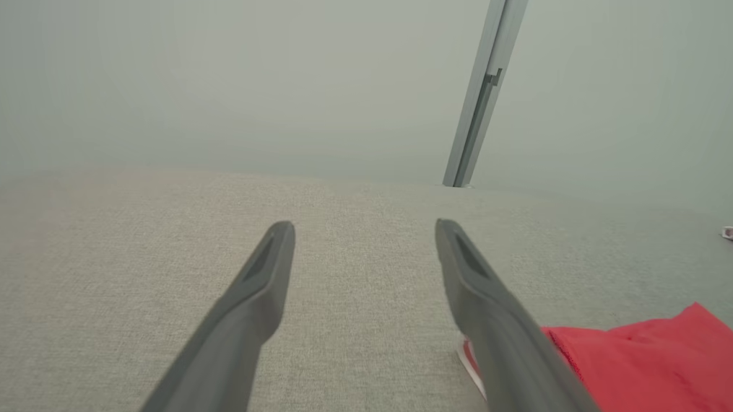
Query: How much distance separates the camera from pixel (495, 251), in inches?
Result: 13.4
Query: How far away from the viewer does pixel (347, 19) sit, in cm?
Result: 62.0
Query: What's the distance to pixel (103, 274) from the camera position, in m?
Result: 0.257
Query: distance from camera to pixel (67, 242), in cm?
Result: 28.5
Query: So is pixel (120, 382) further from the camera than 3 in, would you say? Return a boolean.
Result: true
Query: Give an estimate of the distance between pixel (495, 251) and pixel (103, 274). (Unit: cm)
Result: 33.0
